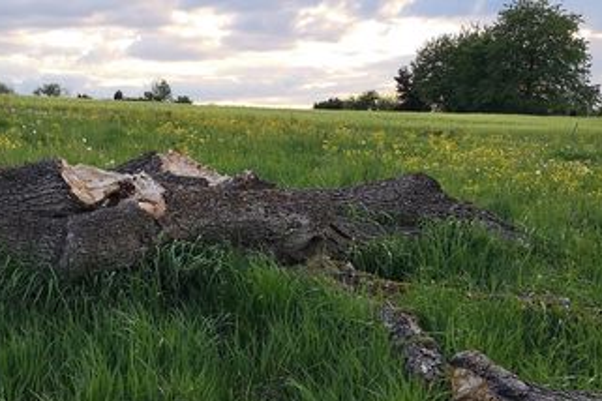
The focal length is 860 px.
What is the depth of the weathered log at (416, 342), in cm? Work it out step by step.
Endpoints: (388, 302), (436, 382)
True size ≈ 39.8 cm
Size in pixels = √((436 - 388)² + (382 - 302)²) = 93 px
Depth = focal length × true size / size in pixels = 860 × 39.8 / 93 = 368.0 cm
